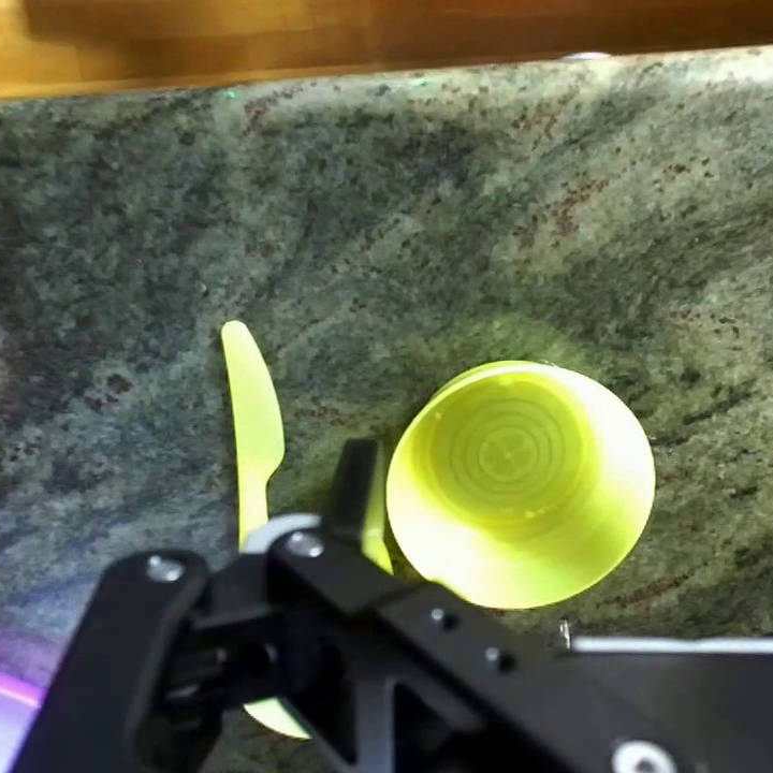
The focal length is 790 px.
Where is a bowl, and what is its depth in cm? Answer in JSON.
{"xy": [521, 482], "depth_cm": 39.8}
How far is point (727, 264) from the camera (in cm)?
37.2
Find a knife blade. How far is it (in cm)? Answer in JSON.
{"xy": [251, 420], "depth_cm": 37.8}
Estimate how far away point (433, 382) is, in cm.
38.1
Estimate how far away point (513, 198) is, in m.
0.35
